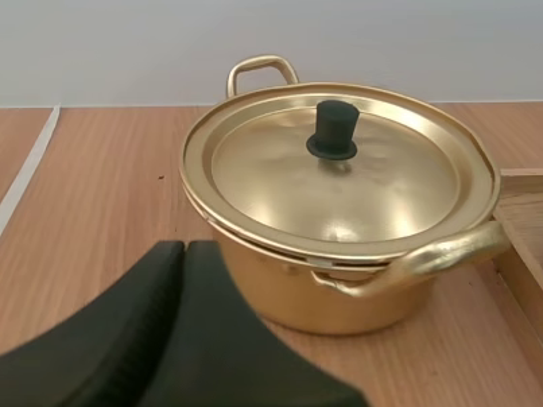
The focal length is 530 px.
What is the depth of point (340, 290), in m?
0.228
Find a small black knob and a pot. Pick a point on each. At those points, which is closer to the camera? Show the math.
Small black knob: at (333, 130), depth ~ 27.4 cm
Pot: at (342, 285), depth ~ 22.8 cm
Compare the depths: 22.8 < 27.4
Closer to the camera: pot
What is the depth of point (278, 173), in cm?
27.5
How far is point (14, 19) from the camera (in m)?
0.454
